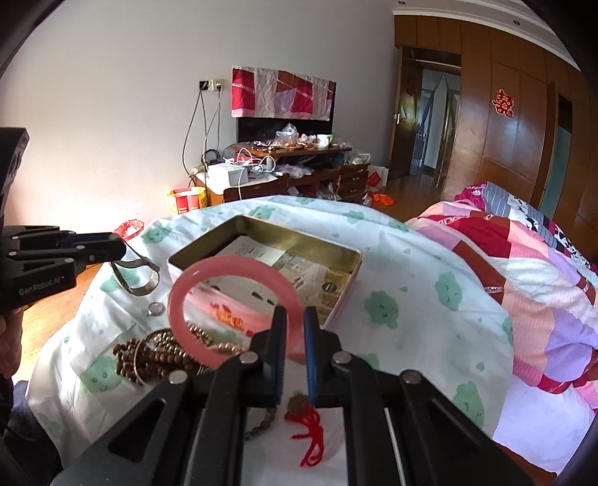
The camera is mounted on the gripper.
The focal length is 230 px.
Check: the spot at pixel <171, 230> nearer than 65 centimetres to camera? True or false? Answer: True
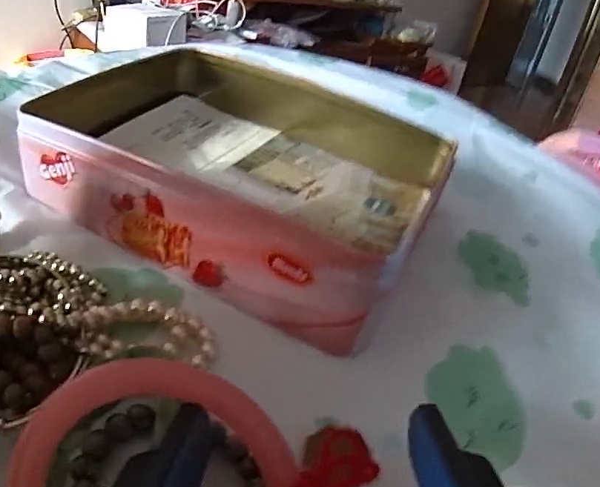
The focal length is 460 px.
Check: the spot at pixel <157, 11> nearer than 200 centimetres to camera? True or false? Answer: True
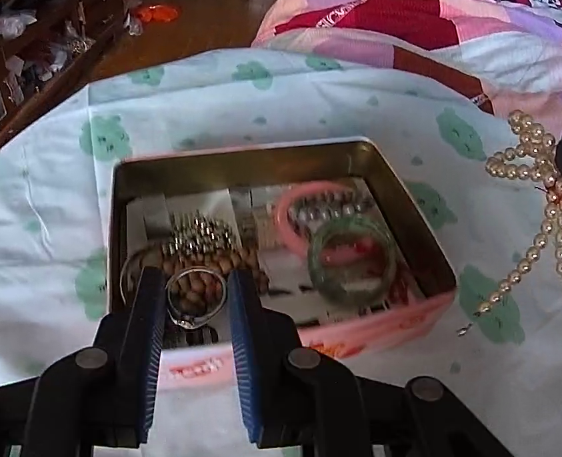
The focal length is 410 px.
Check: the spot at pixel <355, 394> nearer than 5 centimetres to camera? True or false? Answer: False
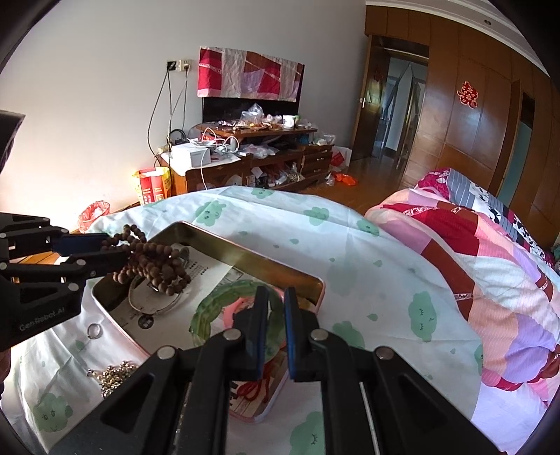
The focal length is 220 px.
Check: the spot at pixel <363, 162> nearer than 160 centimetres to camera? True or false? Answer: False
